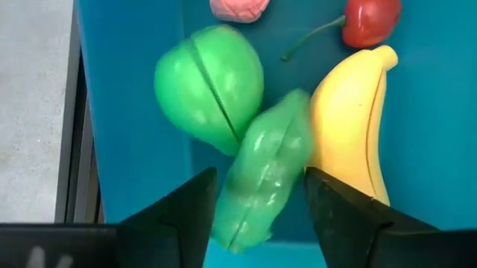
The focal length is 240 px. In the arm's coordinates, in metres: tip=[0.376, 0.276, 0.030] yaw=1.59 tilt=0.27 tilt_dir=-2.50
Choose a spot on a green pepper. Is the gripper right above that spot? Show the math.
Green pepper: pixel (209, 85)
Where the gripper would land: (263, 178)
Gap right in the picture: about -0.019 m
Gap up in the picture: about 0.040 m
Picture right, in the arm's axes = (cos(yaw), sin(yaw)) = (cos(1.59), sin(1.59)) = (-0.019, 1.000)
Picture up, in the arm's axes = (-sin(yaw), cos(yaw)) = (-1.000, -0.019)
Move = gap right * picture right + gap up * picture up = -0.019 * (-0.019, 1.000) + 0.040 * (-1.000, -0.019) = (-0.040, -0.020) m
Goal = tip + move = (0.376, 0.276) + (-0.040, -0.020) = (0.336, 0.256) m
Length of the move = sqrt((-0.040)^2 + (-0.020)^2) = 0.045 m
Lined up (within 0.02 m)? 0.045 >= 0.02, so no
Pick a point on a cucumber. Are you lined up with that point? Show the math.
Cucumber: pixel (265, 164)
Where the gripper would land: (263, 178)
Gap right in the picture: about 0.002 m
Gap up in the picture: about 0.008 m
Picture right, in the arm's axes = (cos(yaw), sin(yaw)) = (cos(1.59), sin(1.59)) = (-0.019, 1.000)
Picture up, in the arm's axes = (-sin(yaw), cos(yaw)) = (-1.000, -0.019)
Move = gap right * picture right + gap up * picture up = 0.002 * (-0.019, 1.000) + 0.008 * (-1.000, -0.019) = (-0.008, 0.002) m
Goal = tip + move = (0.376, 0.276) + (-0.008, 0.002) = (0.368, 0.278) m
Length of the move = sqrt((-0.008)^2 + 0.002^2) = 0.008 m
Lined up (within 0.02 m)? 0.008 < 0.02, so yes
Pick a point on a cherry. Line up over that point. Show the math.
Cherry: pixel (370, 18)
Where the gripper would land: (263, 178)
Gap right in the picture: about 0.045 m
Gap up in the picture: about 0.070 m
Picture right, in the arm's axes = (cos(yaw), sin(yaw)) = (cos(1.59), sin(1.59)) = (-0.019, 1.000)
Picture up, in the arm's axes = (-sin(yaw), cos(yaw)) = (-1.000, -0.019)
Move = gap right * picture right + gap up * picture up = 0.045 * (-0.019, 1.000) + 0.070 * (-1.000, -0.019) = (-0.071, 0.044) m
Goal = tip + move = (0.376, 0.276) + (-0.071, 0.044) = (0.305, 0.320) m
Length of the move = sqrt((-0.071)^2 + 0.044^2) = 0.084 m
Lined up already (within 0.02 m)? 0.084 >= 0.02, so no
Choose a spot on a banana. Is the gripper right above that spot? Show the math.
Banana: pixel (350, 134)
Where the gripper would land: (263, 178)
Gap right in the picture: about 0.035 m
Gap up in the picture: about 0.021 m
Picture right, in the arm's axes = (cos(yaw), sin(yaw)) = (cos(1.59), sin(1.59)) = (-0.019, 1.000)
Picture up, in the arm's axes = (-sin(yaw), cos(yaw)) = (-1.000, -0.019)
Move = gap right * picture right + gap up * picture up = 0.035 * (-0.019, 1.000) + 0.021 * (-1.000, -0.019) = (-0.022, 0.035) m
Goal = tip + move = (0.376, 0.276) + (-0.022, 0.035) = (0.354, 0.311) m
Length of the move = sqrt((-0.022)^2 + 0.035^2) = 0.041 m
Lined up (within 0.02 m)? 0.041 >= 0.02, so no
